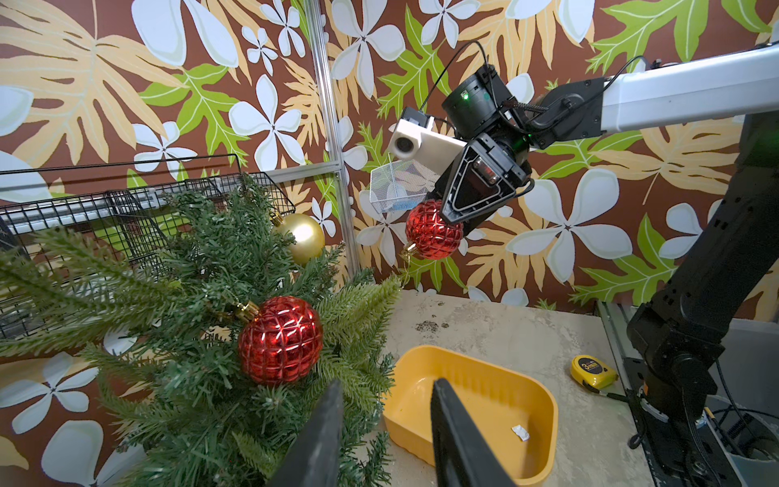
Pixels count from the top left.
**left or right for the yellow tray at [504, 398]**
right

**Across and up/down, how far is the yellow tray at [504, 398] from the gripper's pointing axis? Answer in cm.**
right by 19.3 centimetres, down by 33.3 centimetres

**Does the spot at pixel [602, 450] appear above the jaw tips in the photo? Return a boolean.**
false

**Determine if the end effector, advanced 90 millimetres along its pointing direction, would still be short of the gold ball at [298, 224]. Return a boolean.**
true

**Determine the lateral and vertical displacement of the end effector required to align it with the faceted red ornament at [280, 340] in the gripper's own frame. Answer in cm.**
left by 6.6 centimetres, down by 3.9 centimetres

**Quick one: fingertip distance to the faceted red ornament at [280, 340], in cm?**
9.9 centimetres

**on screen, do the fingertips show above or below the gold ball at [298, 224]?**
below

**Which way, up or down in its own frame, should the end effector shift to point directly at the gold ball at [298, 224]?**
down

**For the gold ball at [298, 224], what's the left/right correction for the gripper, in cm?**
left by 9.1 centimetres

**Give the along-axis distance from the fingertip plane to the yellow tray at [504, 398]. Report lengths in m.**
0.229 metres

